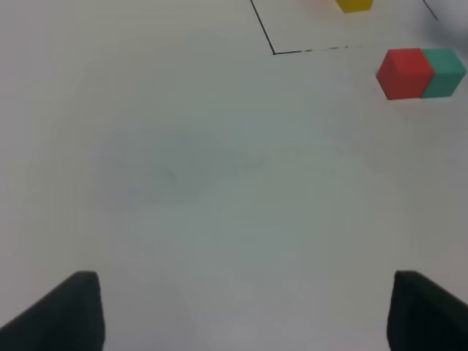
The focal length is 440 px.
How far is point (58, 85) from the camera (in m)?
0.458
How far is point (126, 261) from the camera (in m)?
0.354
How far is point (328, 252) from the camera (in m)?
0.371
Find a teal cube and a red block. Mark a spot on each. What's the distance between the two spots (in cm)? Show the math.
Teal cube: at (449, 69), depth: about 46.0 cm
Red block: at (405, 74), depth: about 45.4 cm
Gap in the image plane: about 4.7 cm
Depth gap = 46.0 - 45.4 = 0.6 cm
Distance = sqrt(gap in the image plane^2 + depth gap^2) = sqrt(4.7^2 + 0.6^2) = 4.7 cm
